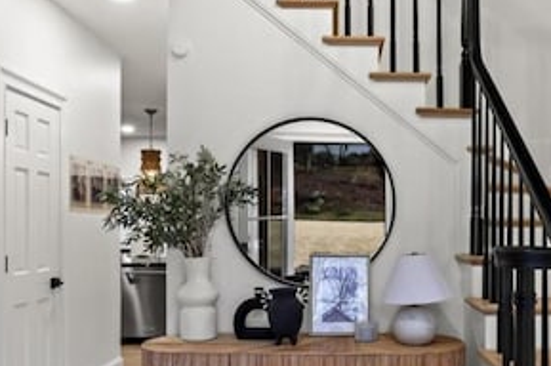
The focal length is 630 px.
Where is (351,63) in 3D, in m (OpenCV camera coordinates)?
(0.39, -0.59, 3.19)

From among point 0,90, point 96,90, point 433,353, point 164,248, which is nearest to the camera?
point 433,353

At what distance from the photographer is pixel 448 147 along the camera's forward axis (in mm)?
3128

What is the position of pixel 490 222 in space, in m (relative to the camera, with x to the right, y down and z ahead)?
(0.98, 0.18, 2.75)

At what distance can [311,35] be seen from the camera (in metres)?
3.22

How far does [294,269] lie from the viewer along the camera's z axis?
3.19 metres

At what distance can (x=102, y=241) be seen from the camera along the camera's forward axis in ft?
16.0

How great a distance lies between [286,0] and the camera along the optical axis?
127 inches

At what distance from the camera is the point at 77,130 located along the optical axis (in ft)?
15.1

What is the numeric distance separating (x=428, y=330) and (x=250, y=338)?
2.68 feet

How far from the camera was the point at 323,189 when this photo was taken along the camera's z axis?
3199 mm

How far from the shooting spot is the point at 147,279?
7291 mm

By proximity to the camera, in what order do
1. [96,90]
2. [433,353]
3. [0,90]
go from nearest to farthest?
[433,353] < [0,90] < [96,90]

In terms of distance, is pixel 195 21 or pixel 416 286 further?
pixel 195 21

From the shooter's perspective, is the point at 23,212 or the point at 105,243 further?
the point at 105,243

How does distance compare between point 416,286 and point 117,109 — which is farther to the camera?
point 117,109

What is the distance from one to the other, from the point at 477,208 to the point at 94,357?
3032mm

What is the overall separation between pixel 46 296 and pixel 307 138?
1967 millimetres

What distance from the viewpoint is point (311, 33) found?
3220 mm

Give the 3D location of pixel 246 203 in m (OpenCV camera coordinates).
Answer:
(-0.12, 0.10, 3.07)

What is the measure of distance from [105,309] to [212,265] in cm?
197

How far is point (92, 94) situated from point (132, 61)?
2.98ft

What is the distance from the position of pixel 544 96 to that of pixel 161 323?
16.2 ft
